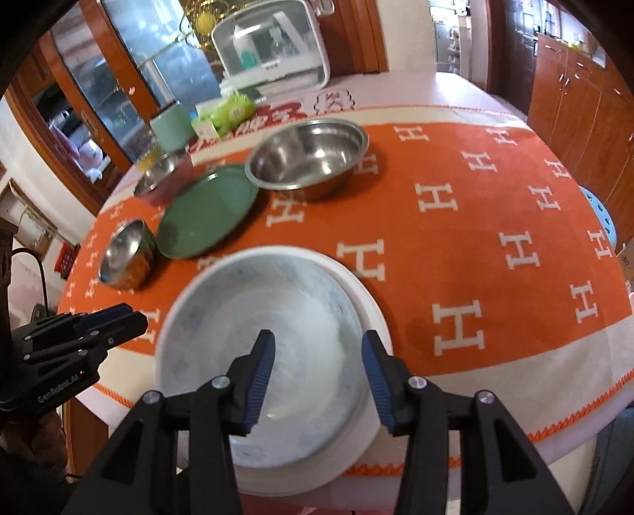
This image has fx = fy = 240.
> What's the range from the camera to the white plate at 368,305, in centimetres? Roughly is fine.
It's 18 centimetres away.
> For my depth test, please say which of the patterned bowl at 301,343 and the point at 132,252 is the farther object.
That would be the point at 132,252.
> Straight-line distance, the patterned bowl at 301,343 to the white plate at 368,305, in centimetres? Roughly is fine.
Best guess: 6 centimetres.
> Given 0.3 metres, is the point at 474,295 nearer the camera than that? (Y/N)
Y
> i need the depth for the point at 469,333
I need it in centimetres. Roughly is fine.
17 centimetres.
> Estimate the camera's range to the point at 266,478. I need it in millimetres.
Estimated at 132 millimetres.
